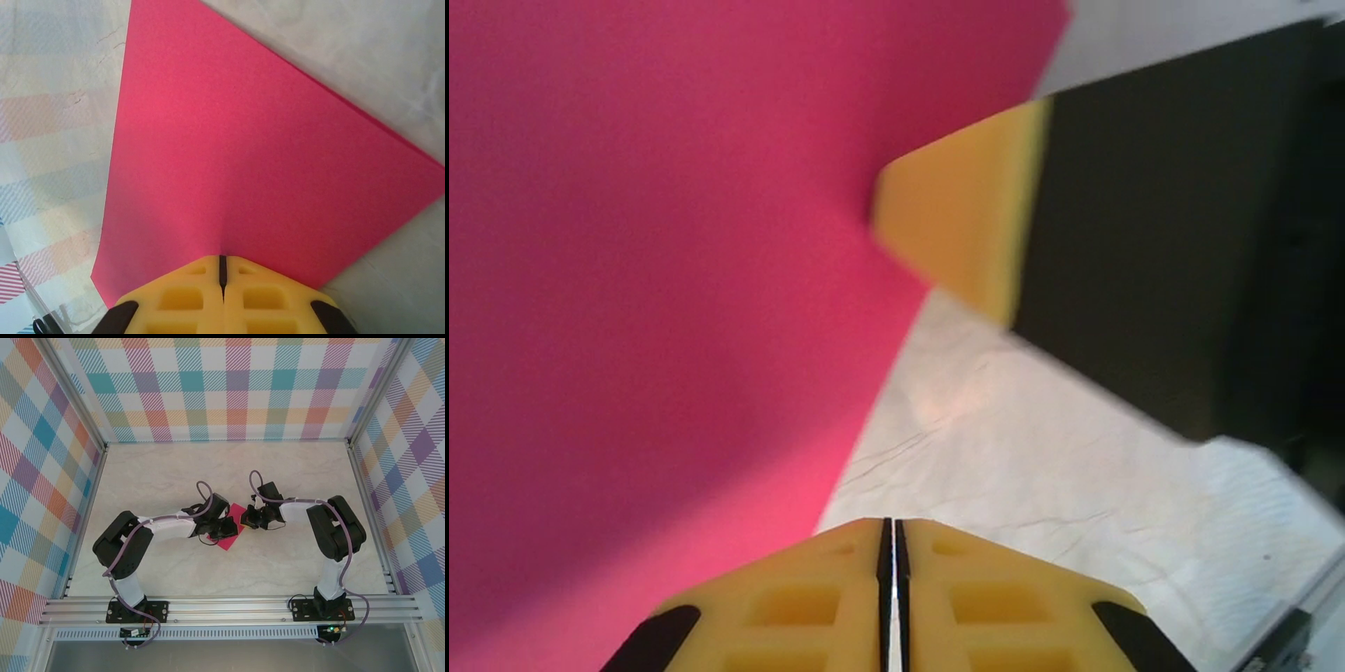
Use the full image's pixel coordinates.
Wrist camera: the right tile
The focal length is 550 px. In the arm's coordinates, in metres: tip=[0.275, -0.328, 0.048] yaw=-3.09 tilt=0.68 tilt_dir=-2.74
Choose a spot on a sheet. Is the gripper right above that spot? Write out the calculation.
Sheet: at (659, 280)
Spot straight below the gripper: (803, 475)
Error right in the image ~ -0.025 m
Error up in the image ~ 0.044 m
Image right, in the arm's axes = (cos(yaw), sin(yaw)) = (cos(-3.09), sin(-3.09)) = (-0.999, -0.052)
Image up, in the arm's axes = (-sin(yaw), cos(yaw)) = (0.052, -0.999)
Move = error right * image right + error up * image up = -0.025 * (-0.999, -0.052) + 0.044 * (0.052, -0.999) = (0.027, -0.043) m
Goal = tip + move = (0.275, -0.328) + (0.027, -0.043) = (0.302, -0.371) m
Distance to move = sqrt(0.027**2 + (-0.043)**2) = 0.051 m
Lined up (within 0.02 m)? 0.051 >= 0.02, so no
